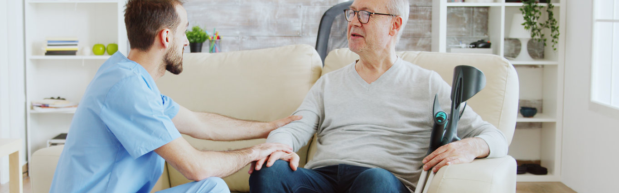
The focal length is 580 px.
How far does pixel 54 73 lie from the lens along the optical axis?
399 centimetres

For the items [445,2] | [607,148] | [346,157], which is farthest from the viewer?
[445,2]

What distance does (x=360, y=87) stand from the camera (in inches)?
79.9

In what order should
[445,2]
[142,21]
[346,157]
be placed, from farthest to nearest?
[445,2], [346,157], [142,21]

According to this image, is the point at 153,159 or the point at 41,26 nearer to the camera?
the point at 153,159

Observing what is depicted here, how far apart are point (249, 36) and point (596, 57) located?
2144 mm

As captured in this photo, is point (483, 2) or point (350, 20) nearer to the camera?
point (350, 20)

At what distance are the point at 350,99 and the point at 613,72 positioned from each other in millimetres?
1827

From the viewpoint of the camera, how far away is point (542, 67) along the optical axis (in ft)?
13.3

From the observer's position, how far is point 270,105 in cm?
217

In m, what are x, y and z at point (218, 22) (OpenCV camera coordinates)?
(-0.64, -0.52, 4.06)

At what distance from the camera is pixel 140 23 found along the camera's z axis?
1.50 metres

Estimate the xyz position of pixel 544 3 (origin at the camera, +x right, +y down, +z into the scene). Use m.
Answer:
(1.47, -0.59, 3.76)

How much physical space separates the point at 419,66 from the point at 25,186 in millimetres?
2725

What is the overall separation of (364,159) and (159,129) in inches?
29.2

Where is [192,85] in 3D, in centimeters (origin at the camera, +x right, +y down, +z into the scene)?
(-45, -4, 222)

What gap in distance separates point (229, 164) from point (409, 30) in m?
2.79

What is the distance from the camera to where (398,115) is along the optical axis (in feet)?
6.43

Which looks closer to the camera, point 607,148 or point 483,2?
point 607,148

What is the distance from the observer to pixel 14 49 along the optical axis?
3640 mm

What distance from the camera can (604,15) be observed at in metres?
3.27

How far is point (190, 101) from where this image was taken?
220 centimetres

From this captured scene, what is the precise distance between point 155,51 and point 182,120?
1.25 feet
